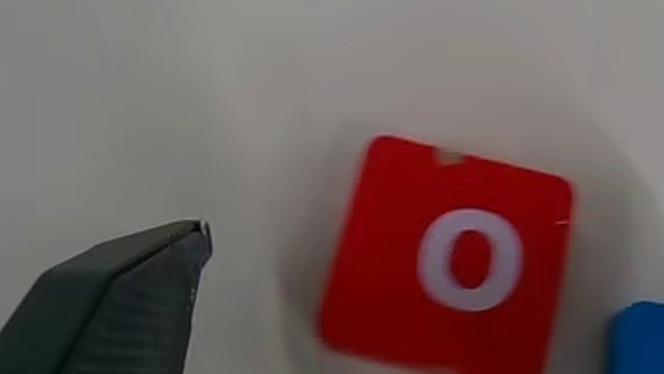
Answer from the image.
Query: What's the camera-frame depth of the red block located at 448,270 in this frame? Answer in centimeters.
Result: 11.3 centimeters
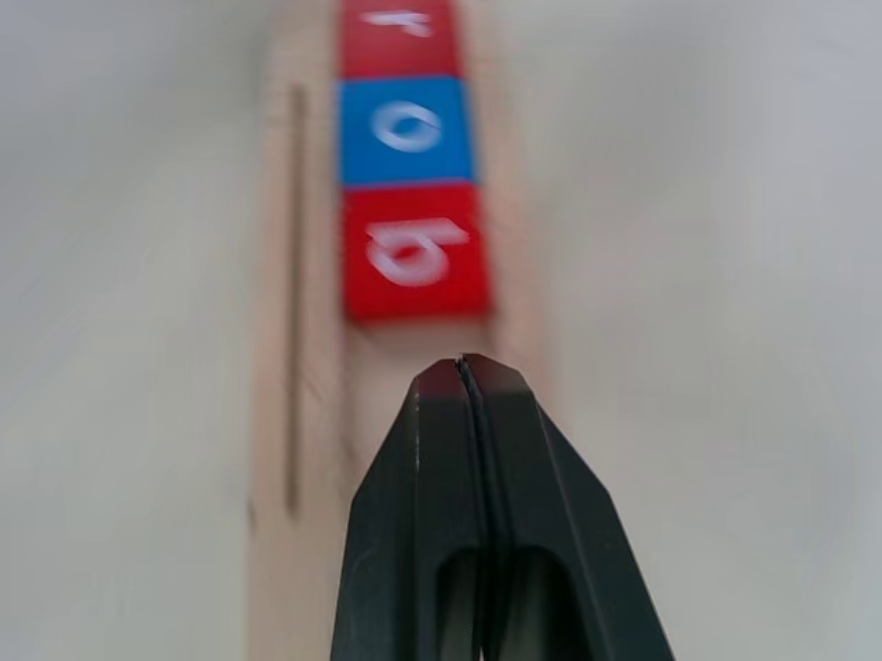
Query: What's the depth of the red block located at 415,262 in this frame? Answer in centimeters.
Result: 11.1 centimeters
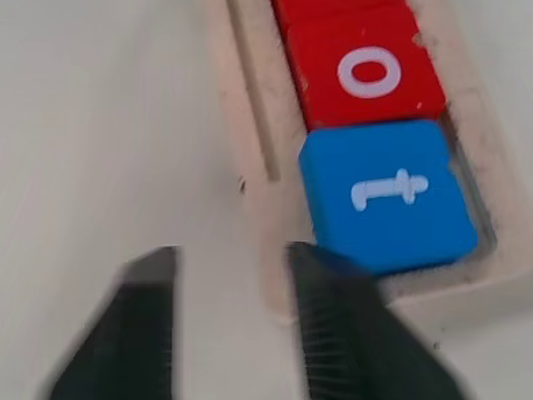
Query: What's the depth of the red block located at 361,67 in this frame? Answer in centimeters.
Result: 11.9 centimeters
